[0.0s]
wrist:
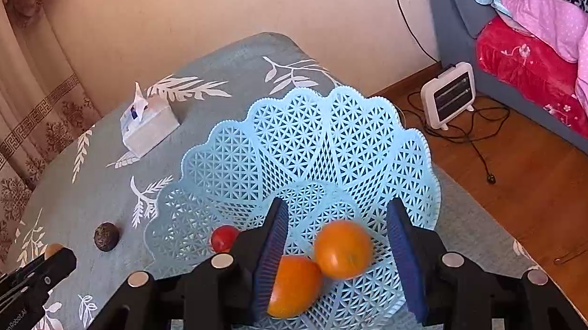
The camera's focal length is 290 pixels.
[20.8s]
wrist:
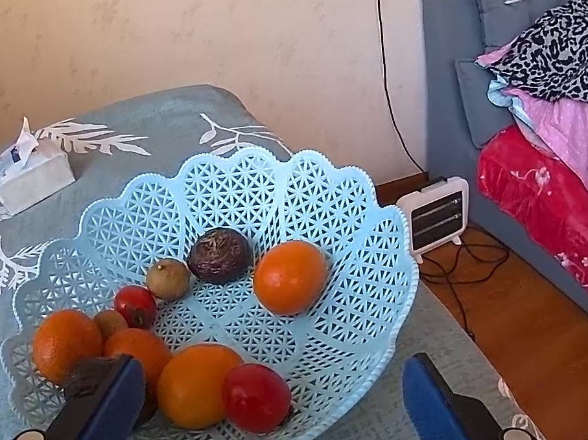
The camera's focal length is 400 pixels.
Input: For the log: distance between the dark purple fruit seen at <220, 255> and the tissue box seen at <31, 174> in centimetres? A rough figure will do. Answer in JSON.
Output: {"value_cm": 30}
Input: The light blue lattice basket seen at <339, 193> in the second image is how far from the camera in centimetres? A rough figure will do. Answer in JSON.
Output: {"value_cm": 23}
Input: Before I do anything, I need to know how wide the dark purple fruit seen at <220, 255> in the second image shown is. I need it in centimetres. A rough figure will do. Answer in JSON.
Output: {"value_cm": 4}
